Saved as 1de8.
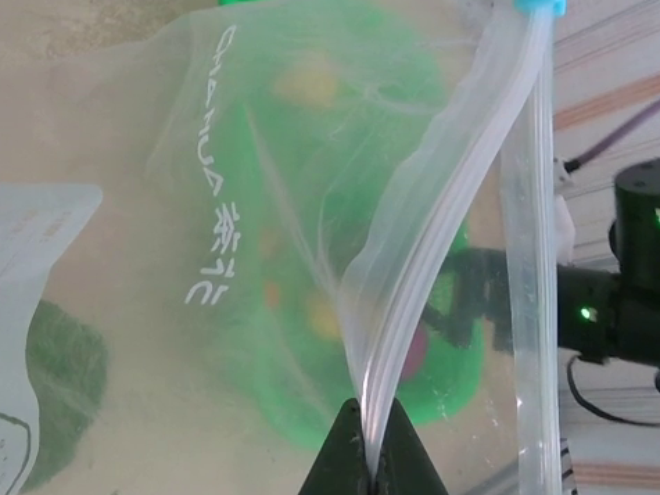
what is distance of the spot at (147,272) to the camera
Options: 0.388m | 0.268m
0.388m
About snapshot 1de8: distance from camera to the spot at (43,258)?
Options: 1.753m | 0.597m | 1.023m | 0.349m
0.349m
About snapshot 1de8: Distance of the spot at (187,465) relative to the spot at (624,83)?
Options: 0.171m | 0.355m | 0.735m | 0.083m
0.735m
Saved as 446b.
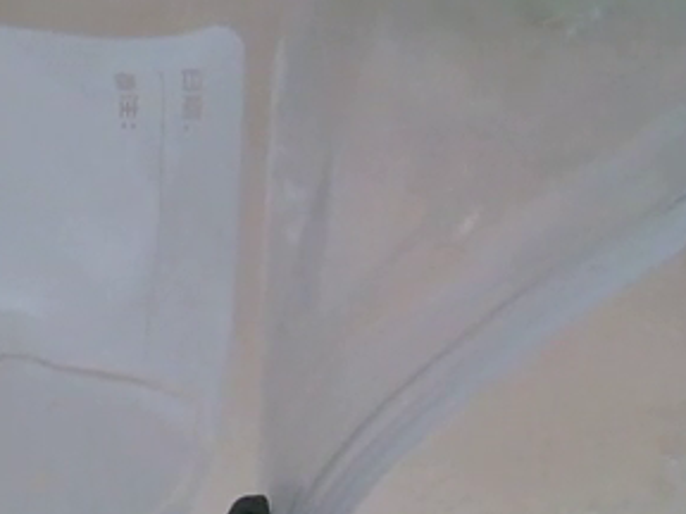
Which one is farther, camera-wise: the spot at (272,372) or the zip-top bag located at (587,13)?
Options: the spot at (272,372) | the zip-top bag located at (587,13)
the zip-top bag located at (587,13)
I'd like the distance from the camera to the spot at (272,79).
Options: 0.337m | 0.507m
0.337m
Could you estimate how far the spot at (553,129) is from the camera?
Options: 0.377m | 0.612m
0.377m
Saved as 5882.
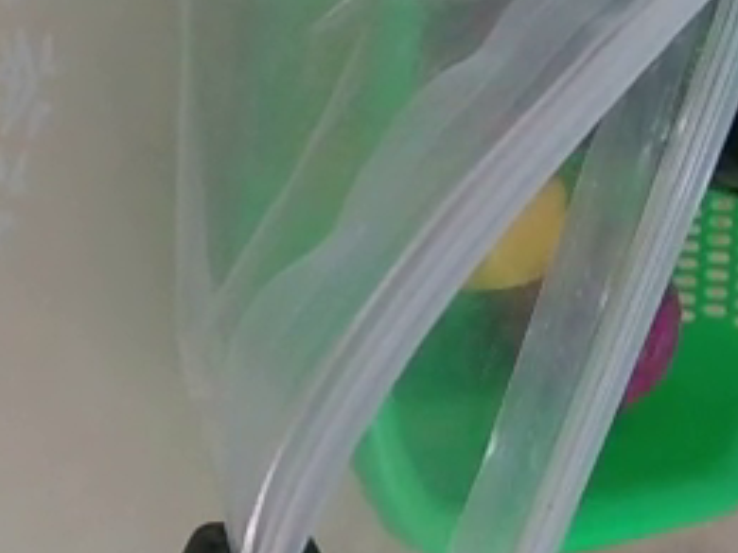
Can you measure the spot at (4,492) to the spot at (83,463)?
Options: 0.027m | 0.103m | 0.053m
0.027m
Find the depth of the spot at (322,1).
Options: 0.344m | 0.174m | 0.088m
0.344m
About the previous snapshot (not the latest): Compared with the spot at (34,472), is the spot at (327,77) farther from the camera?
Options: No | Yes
Yes
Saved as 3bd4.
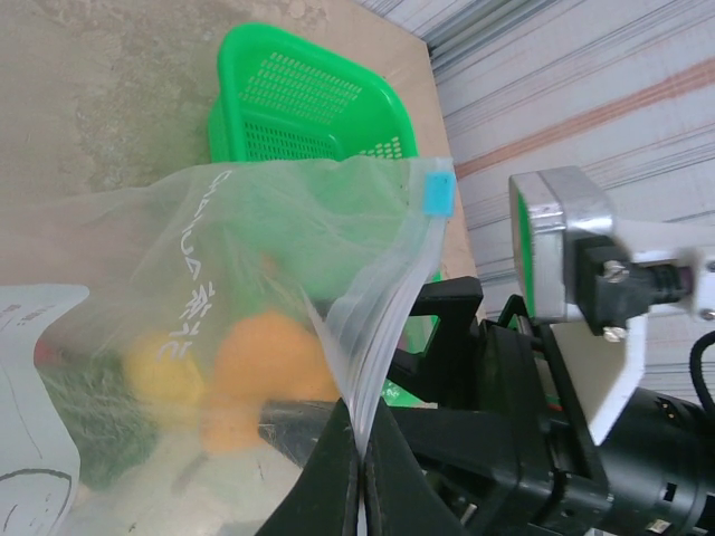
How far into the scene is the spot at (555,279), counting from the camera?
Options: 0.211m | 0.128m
0.128m
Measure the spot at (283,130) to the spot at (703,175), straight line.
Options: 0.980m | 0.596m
0.596m
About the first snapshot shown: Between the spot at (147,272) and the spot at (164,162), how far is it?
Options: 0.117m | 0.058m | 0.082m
0.082m
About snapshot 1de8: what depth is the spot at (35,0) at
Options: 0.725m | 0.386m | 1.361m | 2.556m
0.386m
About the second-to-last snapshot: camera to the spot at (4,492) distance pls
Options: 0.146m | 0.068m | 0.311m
0.311m
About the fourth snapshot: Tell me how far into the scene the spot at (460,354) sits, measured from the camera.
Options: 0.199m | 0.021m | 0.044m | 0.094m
0.199m
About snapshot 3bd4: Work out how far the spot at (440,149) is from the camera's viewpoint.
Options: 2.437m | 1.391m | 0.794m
0.794m
